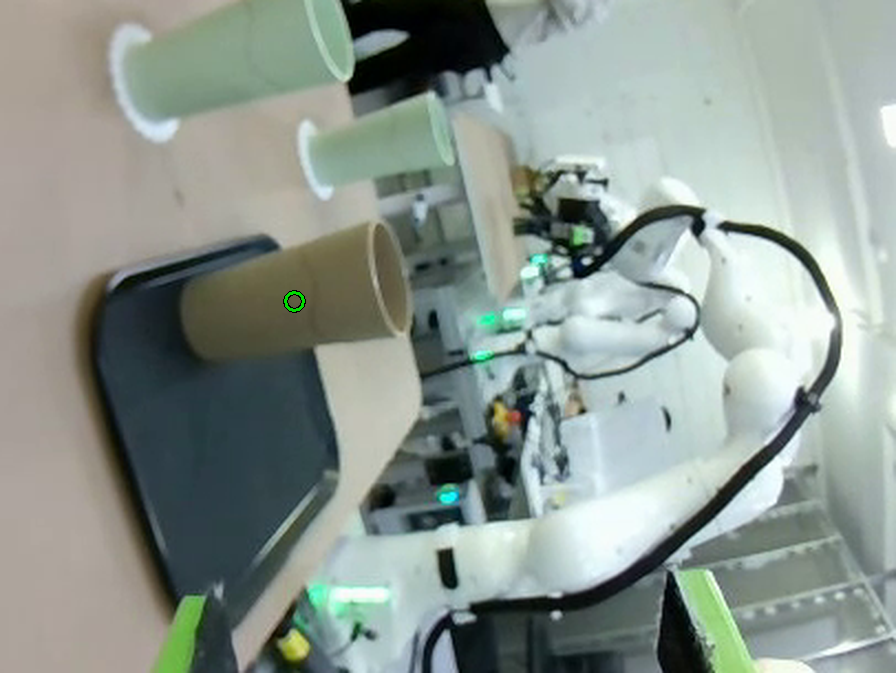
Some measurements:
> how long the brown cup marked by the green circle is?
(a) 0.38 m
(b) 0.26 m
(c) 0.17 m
(c)
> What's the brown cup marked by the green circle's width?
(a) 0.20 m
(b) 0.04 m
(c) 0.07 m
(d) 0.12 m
(c)
